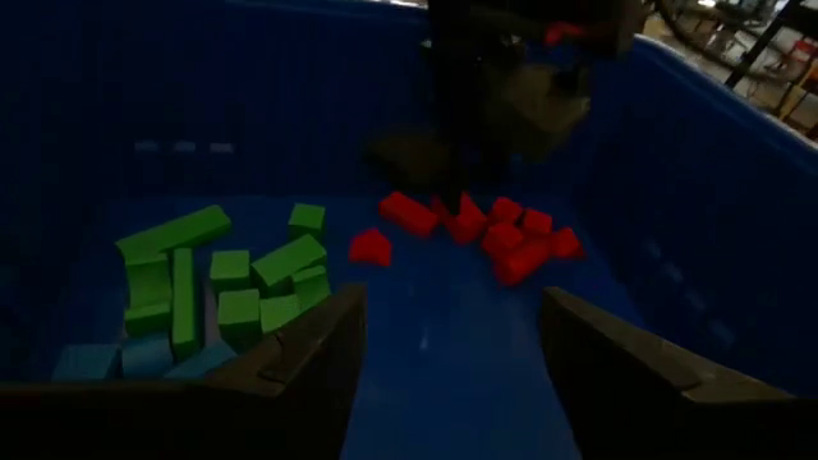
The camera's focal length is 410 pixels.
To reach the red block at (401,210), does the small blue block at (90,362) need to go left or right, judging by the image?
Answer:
right
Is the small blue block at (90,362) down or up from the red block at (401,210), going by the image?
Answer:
down
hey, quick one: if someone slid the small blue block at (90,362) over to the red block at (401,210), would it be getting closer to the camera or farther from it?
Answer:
farther
